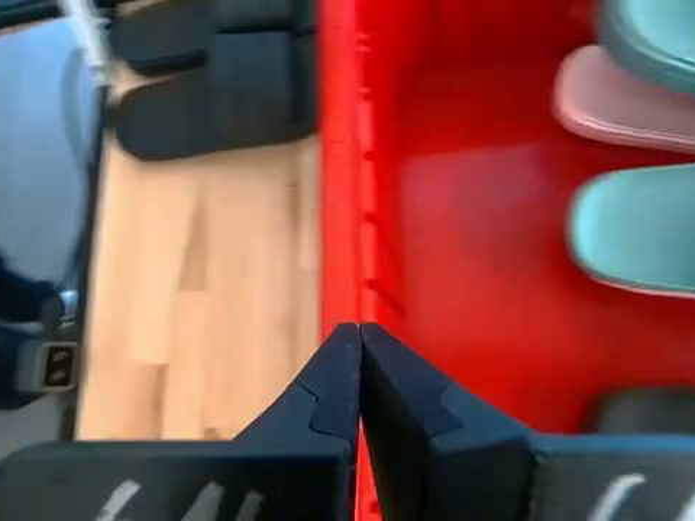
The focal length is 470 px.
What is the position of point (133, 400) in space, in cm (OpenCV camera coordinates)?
(-20.5, 13.4, 43.5)

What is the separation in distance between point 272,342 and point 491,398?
0.190m

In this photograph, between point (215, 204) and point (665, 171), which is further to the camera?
point (215, 204)

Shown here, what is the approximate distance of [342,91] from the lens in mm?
233

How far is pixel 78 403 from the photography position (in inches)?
17.49

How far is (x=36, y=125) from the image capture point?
1.606 meters

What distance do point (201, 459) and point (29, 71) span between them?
214.5cm

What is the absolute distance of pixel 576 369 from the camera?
37.0cm

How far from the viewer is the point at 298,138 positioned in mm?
444

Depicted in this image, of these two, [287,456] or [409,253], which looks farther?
[409,253]

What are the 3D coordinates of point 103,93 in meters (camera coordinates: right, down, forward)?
(-0.280, -0.192, 0.516)

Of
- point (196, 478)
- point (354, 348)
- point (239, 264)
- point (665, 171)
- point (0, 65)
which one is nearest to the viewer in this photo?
point (196, 478)

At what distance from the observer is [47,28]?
1.691 meters

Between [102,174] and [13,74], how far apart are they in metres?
1.669

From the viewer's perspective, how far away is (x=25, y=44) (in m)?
1.702

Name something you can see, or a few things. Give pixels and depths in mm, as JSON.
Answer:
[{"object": "pale pink slide", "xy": [655, 104], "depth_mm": 371}]

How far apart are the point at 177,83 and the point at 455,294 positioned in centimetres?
34.4

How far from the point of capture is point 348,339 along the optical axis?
0.302 feet
